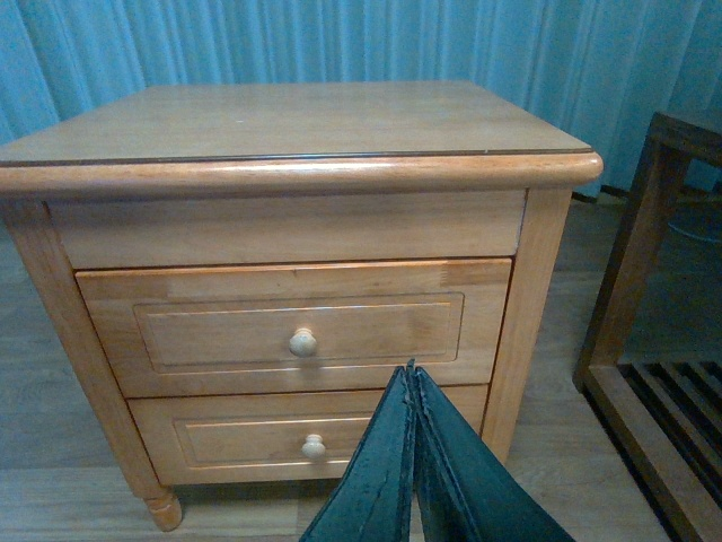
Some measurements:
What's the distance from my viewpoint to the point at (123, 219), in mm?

350 mm

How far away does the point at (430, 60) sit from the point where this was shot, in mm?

1283 mm

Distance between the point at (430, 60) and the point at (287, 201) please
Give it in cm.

112.1 cm

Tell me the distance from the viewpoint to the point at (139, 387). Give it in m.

0.442 m

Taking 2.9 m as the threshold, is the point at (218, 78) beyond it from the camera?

nope

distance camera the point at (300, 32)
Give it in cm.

118.5 cm

